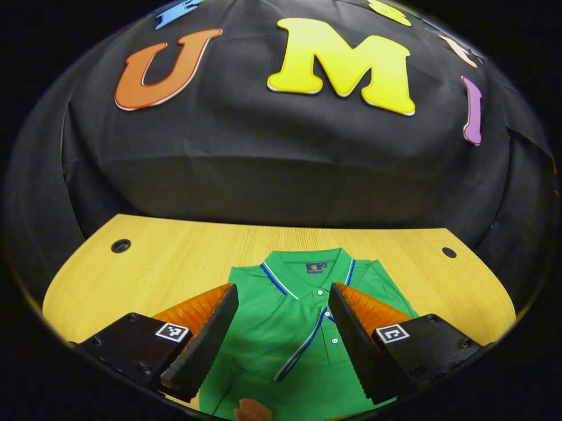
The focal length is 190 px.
camera to the spot at pixel [254, 269] distance pls
(Unit: millimeters) Write numbers in words.
two hundred eighty-seven millimetres
Where along the depth axis is the wooden table at [171, 262], counting from the camera, in millimeters? Write numbers in words.
two hundred seventy-eight millimetres
Guess how far the green polo shirt at [289, 327] is from the lens. (Unit: millimeters) Write numbers in words.
one hundred eighty-six millimetres
Of the two, the spot at pixel [252, 133] and the spot at pixel [245, 326], which is closest to the camera?
the spot at pixel [245, 326]
Tell which is farther away: the spot at pixel [188, 280] or the spot at pixel [363, 206].
the spot at pixel [363, 206]
